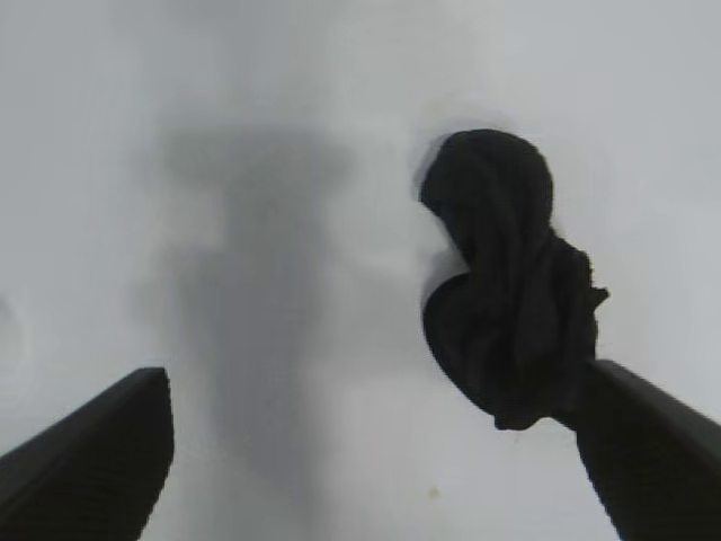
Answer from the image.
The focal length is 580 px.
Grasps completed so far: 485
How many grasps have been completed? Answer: 485 grasps
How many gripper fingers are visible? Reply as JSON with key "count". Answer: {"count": 2}
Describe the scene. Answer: A crumpled black cloth lies on a smooth white surface, right of center. Blurry grey shadows or reflections stretch down the left side. Dark gripper fingers reach in from the two bottom corners.
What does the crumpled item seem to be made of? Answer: Soft, thin fabric
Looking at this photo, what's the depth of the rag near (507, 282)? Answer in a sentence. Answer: The depth at the rag near (507, 282) is 22.3 centimetres.
